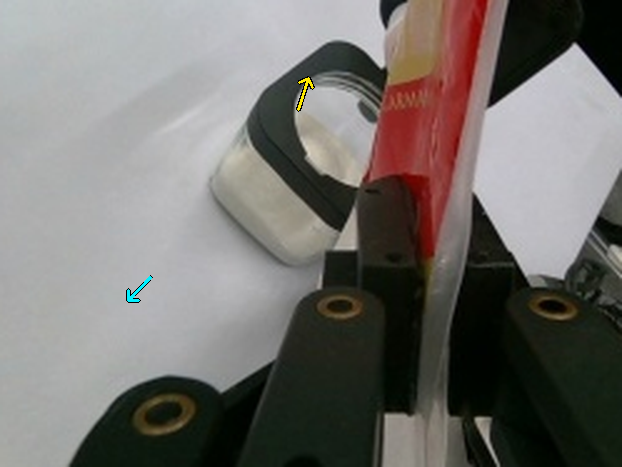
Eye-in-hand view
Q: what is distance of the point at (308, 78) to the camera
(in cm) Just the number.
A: 23.2
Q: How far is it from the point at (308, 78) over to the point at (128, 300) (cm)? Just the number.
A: 13.0
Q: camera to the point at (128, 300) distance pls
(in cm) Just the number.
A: 25.7
